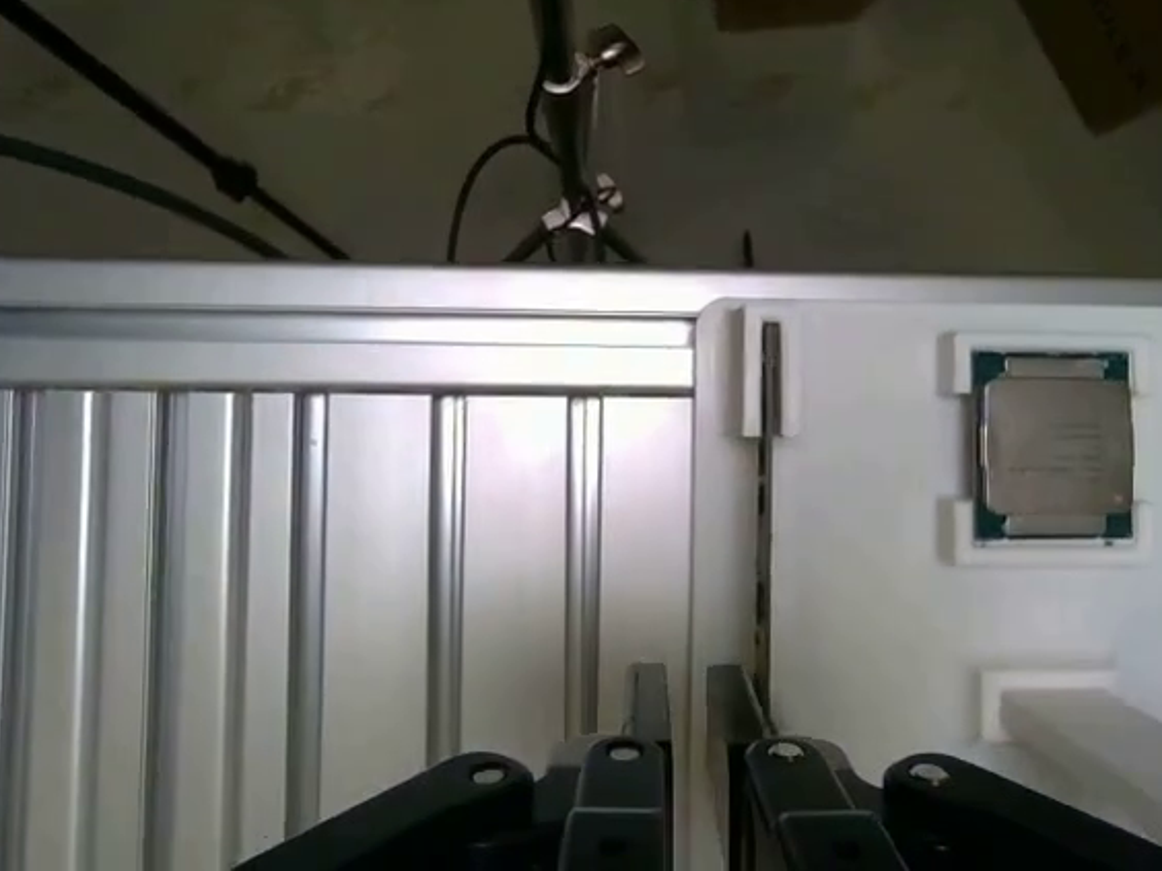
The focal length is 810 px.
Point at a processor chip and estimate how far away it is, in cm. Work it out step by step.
Position in the image: (1053, 416)
Edge pixels: (1054, 355), (1054, 538)
Apparent span = 538 - 355 = 183 px
True span: about 5.1 cm
Depth = focal length * true span / apparent span = 810 * 5.1 / 183 = 22.6 cm
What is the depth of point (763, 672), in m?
0.223
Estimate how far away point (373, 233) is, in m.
1.064
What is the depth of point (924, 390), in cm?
23.3
